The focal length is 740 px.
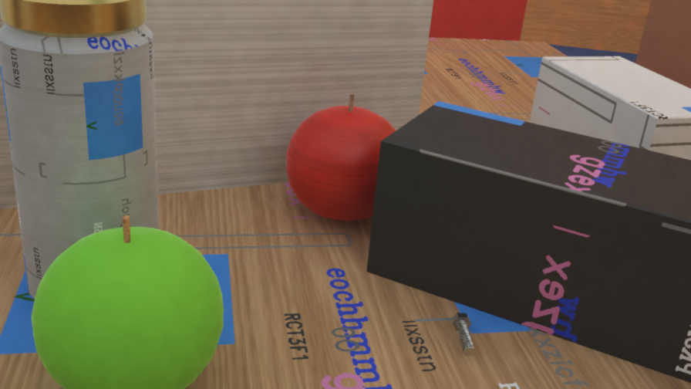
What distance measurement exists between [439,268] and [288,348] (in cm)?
8.9

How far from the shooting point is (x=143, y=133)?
0.314 m

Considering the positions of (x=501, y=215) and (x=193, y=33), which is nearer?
(x=501, y=215)

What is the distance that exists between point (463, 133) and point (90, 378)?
0.212 metres

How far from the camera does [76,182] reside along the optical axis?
0.303 metres

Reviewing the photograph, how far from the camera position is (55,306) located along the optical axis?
25.8 centimetres

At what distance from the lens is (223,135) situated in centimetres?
45.4

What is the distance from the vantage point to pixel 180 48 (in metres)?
0.421

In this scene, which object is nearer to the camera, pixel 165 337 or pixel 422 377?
pixel 165 337

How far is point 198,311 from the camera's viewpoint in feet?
0.883

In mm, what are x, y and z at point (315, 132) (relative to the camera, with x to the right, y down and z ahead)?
(-17, -35, 414)

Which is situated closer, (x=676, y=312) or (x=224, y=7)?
(x=676, y=312)

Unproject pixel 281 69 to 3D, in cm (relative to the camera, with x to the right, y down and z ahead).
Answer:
(-3.9, -7.6, 44.9)

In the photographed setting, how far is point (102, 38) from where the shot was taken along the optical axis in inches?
11.32

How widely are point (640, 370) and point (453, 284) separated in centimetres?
9.3

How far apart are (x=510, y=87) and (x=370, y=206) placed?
0.355m

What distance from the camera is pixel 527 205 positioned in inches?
13.23
